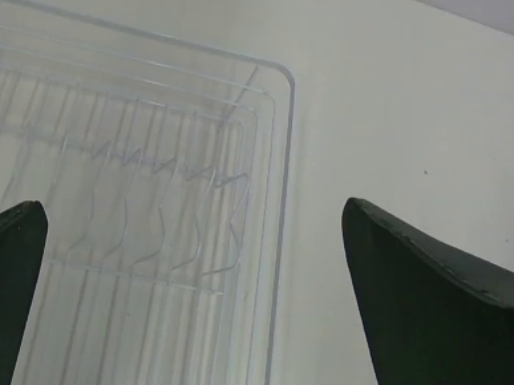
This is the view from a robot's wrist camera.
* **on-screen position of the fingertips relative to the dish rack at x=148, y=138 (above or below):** below
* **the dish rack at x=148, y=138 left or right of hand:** left
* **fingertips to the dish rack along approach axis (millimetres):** 264
